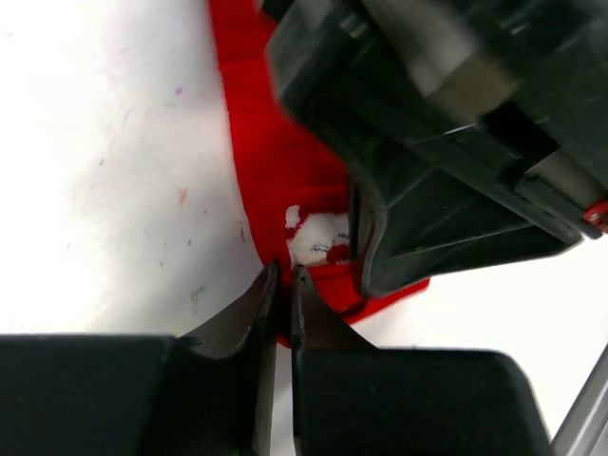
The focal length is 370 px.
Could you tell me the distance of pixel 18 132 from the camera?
12.4cm

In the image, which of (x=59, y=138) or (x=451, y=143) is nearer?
(x=451, y=143)

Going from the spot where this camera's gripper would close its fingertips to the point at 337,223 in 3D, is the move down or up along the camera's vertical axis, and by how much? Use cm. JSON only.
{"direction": "up", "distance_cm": 2.1}

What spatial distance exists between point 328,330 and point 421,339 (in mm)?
125

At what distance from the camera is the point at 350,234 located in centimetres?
14.4

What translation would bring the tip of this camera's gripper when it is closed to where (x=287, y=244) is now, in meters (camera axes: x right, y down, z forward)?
(0.000, -0.012, 0.004)

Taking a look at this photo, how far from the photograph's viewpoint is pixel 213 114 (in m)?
0.152

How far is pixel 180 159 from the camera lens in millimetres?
146

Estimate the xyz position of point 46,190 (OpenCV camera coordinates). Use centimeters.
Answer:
(-8.8, -1.4, 12.6)

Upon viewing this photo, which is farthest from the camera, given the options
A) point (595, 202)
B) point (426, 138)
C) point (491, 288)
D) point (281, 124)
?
point (491, 288)

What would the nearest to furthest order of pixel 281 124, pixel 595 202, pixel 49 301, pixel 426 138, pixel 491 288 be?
pixel 426 138
pixel 595 202
pixel 49 301
pixel 281 124
pixel 491 288

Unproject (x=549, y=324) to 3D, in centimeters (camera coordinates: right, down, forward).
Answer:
(15.7, 6.0, 23.4)

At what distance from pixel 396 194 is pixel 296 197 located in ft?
0.248

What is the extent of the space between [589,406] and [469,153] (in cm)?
27.3

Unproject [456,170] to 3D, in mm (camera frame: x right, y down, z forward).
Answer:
(29, -11, 71)

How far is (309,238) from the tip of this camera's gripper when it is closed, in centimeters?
1.8

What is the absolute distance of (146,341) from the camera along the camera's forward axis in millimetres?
34

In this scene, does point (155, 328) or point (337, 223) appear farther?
point (337, 223)

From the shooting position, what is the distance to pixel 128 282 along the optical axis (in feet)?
0.446

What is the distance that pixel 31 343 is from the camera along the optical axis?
0.112 feet

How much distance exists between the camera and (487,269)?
21.3cm

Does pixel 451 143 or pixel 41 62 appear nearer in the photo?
pixel 451 143

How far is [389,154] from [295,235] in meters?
0.084

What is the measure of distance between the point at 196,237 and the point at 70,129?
0.190 feet

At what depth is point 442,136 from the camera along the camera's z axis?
6.3 centimetres

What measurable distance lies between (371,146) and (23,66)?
0.128 meters

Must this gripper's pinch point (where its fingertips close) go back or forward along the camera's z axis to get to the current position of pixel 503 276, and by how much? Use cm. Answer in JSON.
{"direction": "forward", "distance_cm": 6.9}
